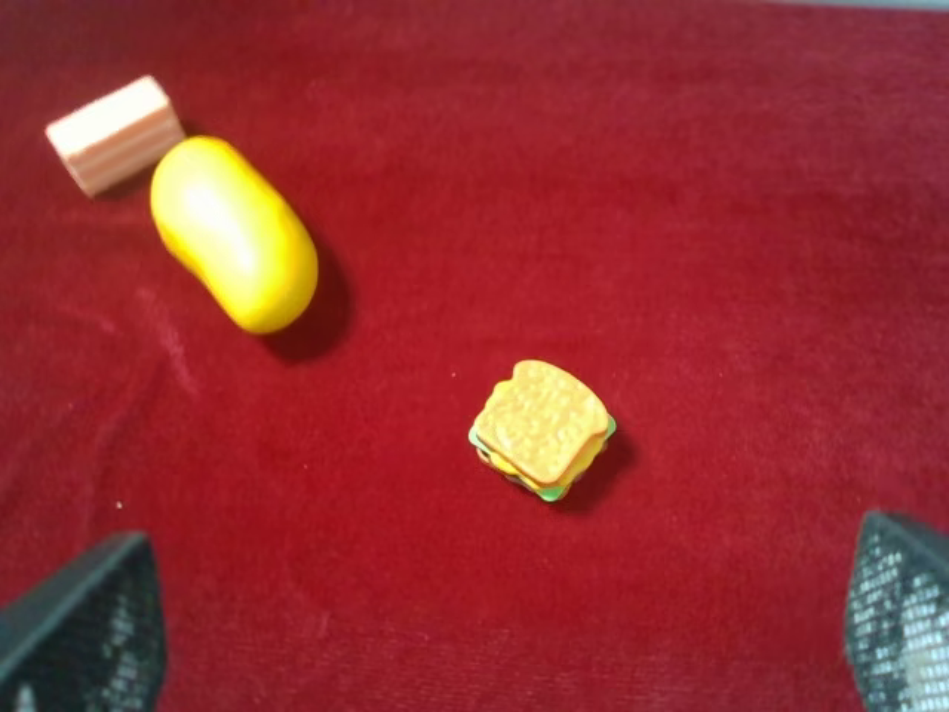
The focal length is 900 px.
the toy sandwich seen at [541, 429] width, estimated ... 0.055 m
